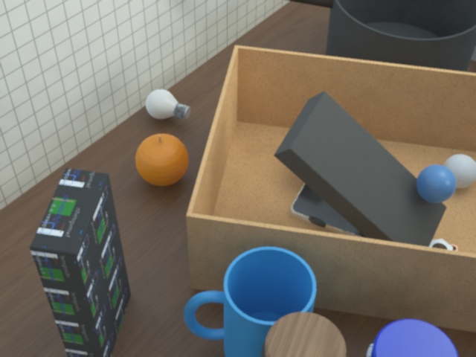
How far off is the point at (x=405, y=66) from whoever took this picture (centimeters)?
Looks like 78.9 centimeters.
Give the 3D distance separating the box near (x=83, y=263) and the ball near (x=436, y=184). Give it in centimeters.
Best guess: 36.1 centimeters.
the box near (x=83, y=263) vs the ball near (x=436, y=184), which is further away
The ball, I'd say.
